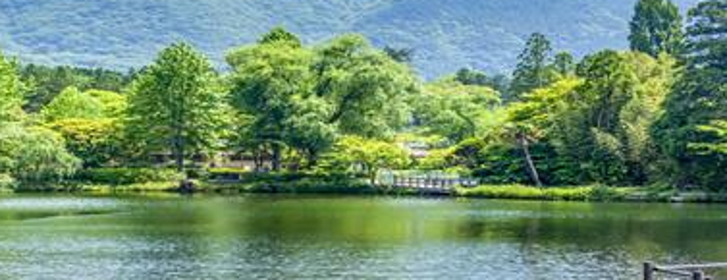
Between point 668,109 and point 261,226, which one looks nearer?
point 261,226

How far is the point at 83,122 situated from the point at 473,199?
24.7 meters

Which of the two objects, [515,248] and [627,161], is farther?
[627,161]

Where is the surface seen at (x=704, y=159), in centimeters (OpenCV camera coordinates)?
(1613, 89, 6009)

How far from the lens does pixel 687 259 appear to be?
99.7ft

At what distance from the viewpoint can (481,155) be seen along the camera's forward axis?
6899 centimetres

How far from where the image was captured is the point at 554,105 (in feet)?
221

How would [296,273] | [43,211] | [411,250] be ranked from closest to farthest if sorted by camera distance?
1. [296,273]
2. [411,250]
3. [43,211]

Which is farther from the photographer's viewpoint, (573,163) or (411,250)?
(573,163)

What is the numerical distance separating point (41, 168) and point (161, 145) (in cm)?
731

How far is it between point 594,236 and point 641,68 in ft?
106

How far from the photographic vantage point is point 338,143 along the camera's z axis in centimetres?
6702

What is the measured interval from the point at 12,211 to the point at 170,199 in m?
11.5

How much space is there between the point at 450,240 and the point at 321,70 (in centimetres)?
3502

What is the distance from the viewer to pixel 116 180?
68.2m

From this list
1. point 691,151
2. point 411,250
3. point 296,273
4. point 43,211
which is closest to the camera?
point 296,273

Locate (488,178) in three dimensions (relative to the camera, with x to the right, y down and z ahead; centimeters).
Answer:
(679, 210, 6774)

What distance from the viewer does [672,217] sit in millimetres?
46410

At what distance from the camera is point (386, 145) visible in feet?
223

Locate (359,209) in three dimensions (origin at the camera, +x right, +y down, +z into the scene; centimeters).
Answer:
(-19, 294, 5175)

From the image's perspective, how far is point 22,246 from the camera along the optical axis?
3226cm

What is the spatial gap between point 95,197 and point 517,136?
23.3 meters

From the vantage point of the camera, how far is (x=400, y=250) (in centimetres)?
3262
